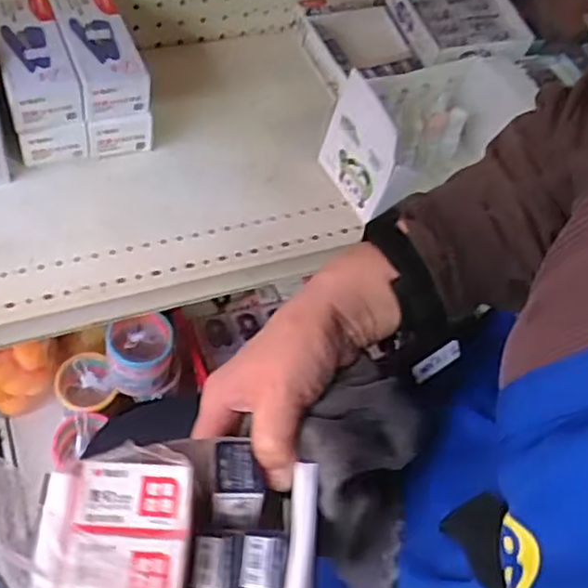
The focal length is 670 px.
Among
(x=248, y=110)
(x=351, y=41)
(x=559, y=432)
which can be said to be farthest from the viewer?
(x=351, y=41)

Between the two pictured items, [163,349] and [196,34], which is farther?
[163,349]

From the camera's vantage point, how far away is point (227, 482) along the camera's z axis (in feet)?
1.119

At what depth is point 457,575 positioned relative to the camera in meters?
0.324

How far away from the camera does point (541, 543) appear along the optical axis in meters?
0.246

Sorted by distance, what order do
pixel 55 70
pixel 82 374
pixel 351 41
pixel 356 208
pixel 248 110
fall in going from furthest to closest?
pixel 82 374 → pixel 351 41 → pixel 248 110 → pixel 356 208 → pixel 55 70

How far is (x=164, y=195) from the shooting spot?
633 millimetres

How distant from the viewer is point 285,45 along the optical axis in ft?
2.438

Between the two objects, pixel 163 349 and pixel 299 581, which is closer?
pixel 299 581

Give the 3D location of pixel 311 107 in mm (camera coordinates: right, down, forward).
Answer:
(18, -197, 701)

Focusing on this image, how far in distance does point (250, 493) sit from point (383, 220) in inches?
7.00

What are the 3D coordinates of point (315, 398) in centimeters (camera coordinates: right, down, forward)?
(1.1, 5.5, 36.3)

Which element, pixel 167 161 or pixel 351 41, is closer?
pixel 167 161

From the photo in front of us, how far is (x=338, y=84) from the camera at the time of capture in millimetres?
705

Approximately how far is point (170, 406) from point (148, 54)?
384 mm

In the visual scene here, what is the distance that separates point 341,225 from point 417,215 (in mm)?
234

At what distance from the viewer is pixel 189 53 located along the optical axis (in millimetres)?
739

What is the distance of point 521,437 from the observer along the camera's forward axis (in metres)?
0.272

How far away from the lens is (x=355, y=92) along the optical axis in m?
0.564

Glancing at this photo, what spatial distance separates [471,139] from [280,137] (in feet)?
0.626

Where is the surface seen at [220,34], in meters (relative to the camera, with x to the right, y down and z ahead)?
(-0.082, -0.290, 0.735)

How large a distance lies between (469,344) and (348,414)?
0.110 m

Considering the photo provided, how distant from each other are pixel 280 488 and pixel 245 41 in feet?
1.769
